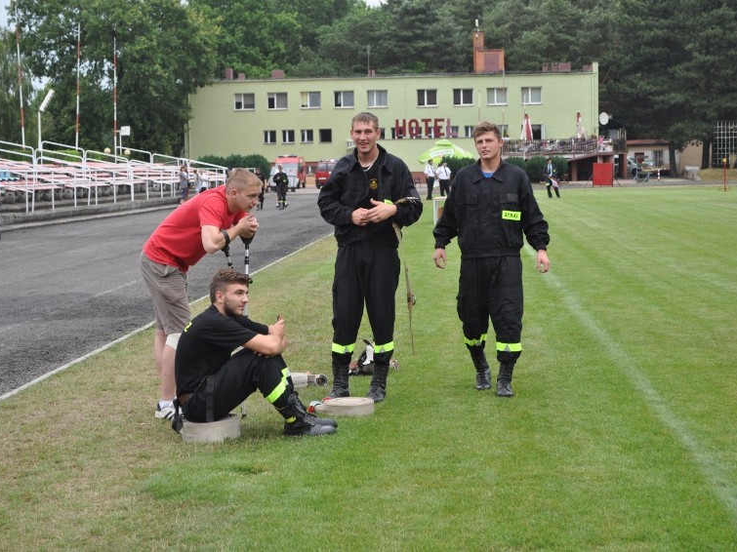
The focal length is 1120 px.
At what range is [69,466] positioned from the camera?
675 cm

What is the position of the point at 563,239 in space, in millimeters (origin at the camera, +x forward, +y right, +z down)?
(24771, 4333, -812)

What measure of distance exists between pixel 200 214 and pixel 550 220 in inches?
995

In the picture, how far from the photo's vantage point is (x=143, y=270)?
8117 millimetres

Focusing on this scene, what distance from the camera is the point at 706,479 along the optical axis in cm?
612

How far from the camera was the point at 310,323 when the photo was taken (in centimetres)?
1265

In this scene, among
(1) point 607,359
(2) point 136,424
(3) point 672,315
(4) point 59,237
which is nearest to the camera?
(2) point 136,424

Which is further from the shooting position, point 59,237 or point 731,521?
point 59,237

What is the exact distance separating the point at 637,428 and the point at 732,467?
40.7 inches

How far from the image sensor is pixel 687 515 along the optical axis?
5492 mm

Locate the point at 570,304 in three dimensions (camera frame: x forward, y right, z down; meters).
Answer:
(13.97, 2.53, 0.36)

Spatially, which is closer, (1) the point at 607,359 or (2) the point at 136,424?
(2) the point at 136,424

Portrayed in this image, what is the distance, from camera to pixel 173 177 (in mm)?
56828

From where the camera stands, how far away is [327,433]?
732 centimetres

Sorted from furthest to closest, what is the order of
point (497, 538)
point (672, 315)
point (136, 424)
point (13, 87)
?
point (13, 87)
point (672, 315)
point (136, 424)
point (497, 538)

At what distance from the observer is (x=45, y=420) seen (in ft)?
26.4

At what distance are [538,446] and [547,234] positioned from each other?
2308 millimetres

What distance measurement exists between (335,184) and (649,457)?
320cm

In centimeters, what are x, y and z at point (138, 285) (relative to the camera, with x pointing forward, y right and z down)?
(1764, -365, 15)

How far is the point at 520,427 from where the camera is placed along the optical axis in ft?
24.4

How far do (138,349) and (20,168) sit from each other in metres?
31.0

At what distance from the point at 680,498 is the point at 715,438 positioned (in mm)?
1392
